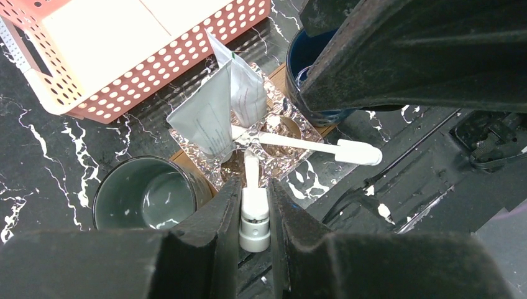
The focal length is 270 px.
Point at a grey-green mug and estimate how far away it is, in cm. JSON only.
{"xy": [150, 193], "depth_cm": 29.8}
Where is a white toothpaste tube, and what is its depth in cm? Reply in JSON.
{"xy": [247, 90], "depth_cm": 18.3}
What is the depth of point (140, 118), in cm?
35.5
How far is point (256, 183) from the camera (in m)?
0.137
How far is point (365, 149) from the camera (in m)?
0.188
